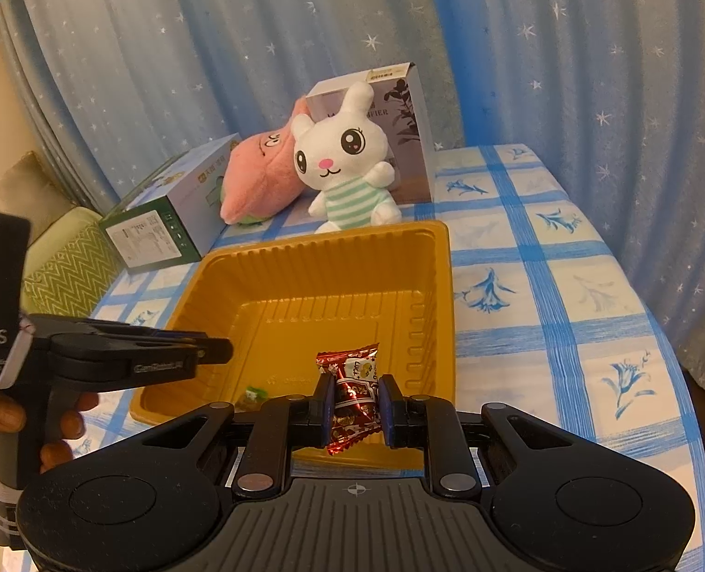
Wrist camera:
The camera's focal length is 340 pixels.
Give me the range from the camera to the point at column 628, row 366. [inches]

8.6 inches

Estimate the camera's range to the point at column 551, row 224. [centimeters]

36.6 centimeters

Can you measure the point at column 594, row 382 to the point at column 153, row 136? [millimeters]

1166 millimeters

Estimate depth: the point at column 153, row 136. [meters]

0.867 meters

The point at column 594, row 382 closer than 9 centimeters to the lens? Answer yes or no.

No

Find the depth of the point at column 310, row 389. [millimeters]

298 millimeters

